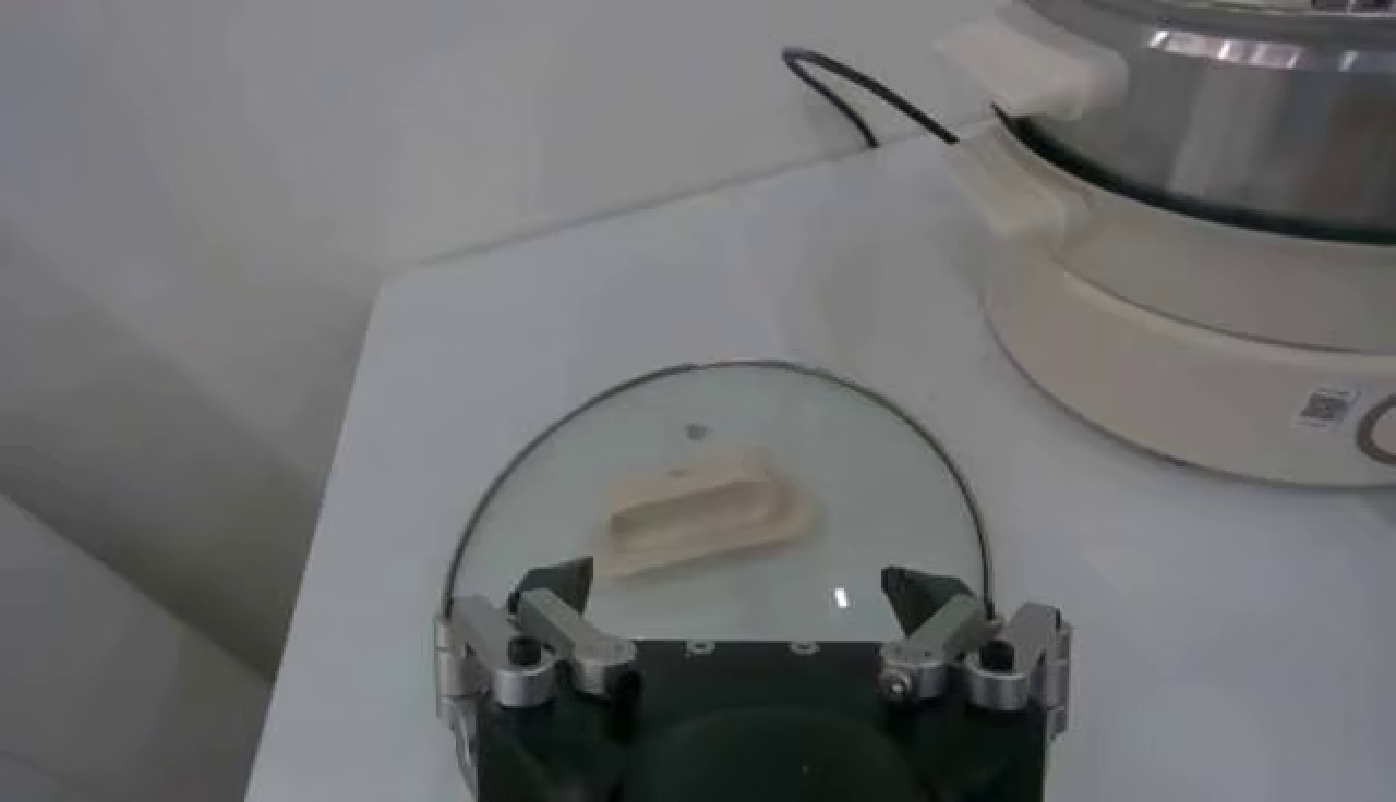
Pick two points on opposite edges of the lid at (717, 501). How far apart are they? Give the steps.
Real size ≈ 26.9 cm
Edges: (483, 501), (971, 501)
Size in pixels = 971 - 483 = 488 px
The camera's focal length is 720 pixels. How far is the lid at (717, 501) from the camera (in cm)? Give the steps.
Depth = focal length × real size / size in pixels = 720 × 26.9 / 488 = 39.7 cm
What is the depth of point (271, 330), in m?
0.620
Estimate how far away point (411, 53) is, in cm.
50.9
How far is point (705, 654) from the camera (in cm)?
16.1
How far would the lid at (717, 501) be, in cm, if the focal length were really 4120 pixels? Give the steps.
Depth = focal length × real size / size in pixels = 4120 × 26.9 / 488 = 227.1 cm
